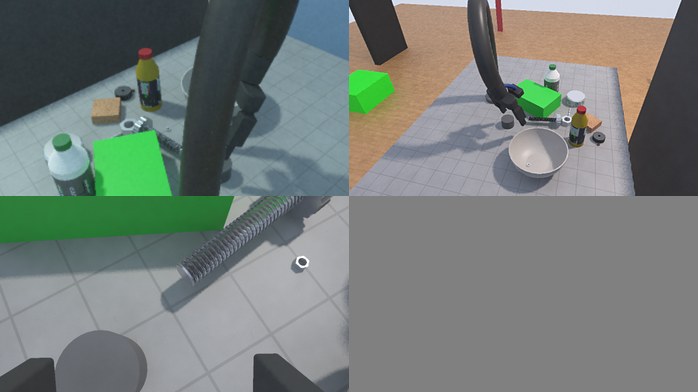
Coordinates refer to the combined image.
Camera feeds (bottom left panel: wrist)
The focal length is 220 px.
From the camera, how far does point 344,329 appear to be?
0.167 metres

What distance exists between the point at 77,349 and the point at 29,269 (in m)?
0.097

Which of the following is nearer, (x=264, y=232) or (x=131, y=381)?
(x=131, y=381)

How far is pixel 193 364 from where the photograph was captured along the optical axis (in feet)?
0.532

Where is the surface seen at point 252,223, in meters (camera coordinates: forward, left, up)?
(0.155, -0.055, 0.049)

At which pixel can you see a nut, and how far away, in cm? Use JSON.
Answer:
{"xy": [303, 261], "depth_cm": 18.0}

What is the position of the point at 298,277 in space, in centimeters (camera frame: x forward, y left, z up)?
(17.9, -10.0, 1.4)

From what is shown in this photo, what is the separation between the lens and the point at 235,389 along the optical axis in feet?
0.516

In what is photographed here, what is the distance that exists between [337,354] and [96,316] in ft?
0.598

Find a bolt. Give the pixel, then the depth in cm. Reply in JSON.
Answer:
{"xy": [246, 232], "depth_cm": 15.5}

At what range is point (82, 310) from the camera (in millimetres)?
175

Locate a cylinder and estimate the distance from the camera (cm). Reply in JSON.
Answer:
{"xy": [101, 364], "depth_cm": 13.1}

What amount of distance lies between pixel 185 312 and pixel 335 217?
0.155 metres

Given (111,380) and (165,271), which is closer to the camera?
(111,380)

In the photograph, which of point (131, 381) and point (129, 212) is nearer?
point (131, 381)

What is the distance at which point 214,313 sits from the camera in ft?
0.565

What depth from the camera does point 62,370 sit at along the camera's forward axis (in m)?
0.130

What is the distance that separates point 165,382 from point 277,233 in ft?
0.500

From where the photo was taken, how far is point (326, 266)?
0.594 feet

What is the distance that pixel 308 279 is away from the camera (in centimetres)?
17.8
